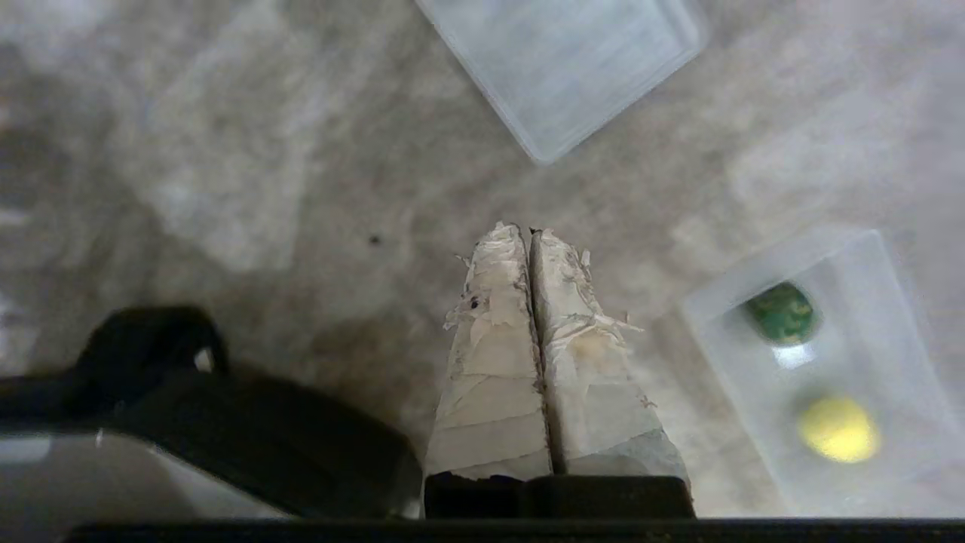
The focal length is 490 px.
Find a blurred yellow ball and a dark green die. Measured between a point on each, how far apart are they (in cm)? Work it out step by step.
Blurred yellow ball: at (838, 429), depth ≈ 50.3 cm
Dark green die: at (781, 313), depth ≈ 45.4 cm
Difference in the image plane ≈ 15.6 cm
Depth difference = 50.3 - 45.4 = 4.9 cm
Distance = sqrt(difference in the image plane^2 + depth difference^2) = sqrt(15.6^2 + 4.9^2) = 16.4 cm
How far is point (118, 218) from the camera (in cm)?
49.5
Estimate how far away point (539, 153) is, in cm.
45.6
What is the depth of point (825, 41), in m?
0.42
